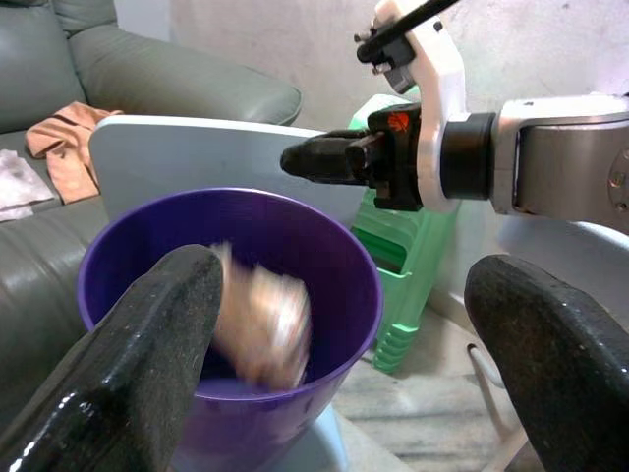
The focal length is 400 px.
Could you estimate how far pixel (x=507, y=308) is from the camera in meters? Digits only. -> 0.083
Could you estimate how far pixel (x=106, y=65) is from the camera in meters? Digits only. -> 0.936
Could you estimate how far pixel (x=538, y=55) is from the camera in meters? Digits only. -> 0.884
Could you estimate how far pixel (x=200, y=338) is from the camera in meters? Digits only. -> 0.088
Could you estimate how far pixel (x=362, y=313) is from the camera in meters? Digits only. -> 0.443
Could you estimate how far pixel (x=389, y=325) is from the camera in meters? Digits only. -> 0.956
